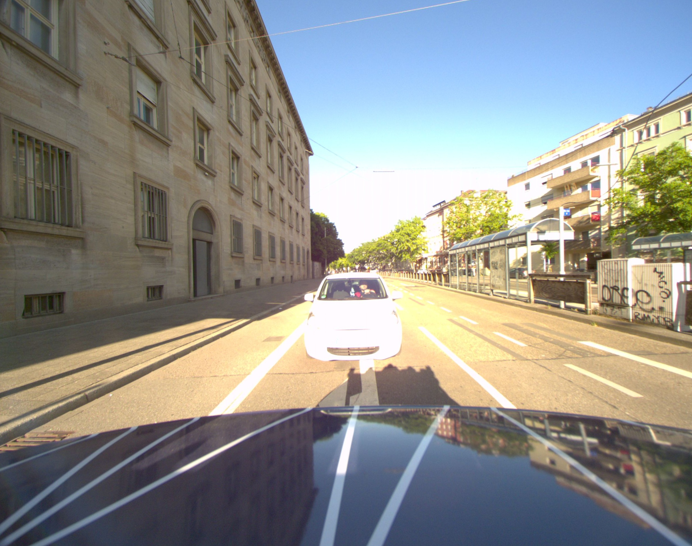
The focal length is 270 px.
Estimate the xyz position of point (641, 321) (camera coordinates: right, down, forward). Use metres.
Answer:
(6.47, 1.05, 5.54)

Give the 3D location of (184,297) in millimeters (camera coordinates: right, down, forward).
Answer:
(-6873, 1053, 11665)

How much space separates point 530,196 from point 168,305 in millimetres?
45326

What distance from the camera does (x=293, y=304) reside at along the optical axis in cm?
1380

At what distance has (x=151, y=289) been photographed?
10.2m

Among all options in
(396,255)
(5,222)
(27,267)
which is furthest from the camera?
(396,255)

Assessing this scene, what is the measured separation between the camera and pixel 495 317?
26.8ft

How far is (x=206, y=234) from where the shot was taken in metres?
13.8

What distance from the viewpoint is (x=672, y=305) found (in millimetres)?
4960

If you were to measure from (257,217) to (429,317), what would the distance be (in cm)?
1567

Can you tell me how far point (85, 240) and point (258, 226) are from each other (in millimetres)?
12799

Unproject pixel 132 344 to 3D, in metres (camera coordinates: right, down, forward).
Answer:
(-4.77, 1.59, 6.16)

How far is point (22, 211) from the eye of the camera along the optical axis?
6.45m

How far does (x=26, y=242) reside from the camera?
630cm

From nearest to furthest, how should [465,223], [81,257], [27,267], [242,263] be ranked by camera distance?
[27,267] < [81,257] < [242,263] < [465,223]

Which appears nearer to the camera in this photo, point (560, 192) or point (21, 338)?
point (21, 338)

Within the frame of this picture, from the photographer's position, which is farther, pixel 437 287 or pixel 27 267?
pixel 437 287

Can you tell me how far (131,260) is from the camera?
9.04 metres

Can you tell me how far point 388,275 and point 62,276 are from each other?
137 feet

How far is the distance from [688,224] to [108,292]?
34720 mm

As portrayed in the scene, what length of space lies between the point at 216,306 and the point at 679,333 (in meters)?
14.0

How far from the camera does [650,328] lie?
17.4 ft

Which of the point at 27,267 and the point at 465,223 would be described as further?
the point at 465,223
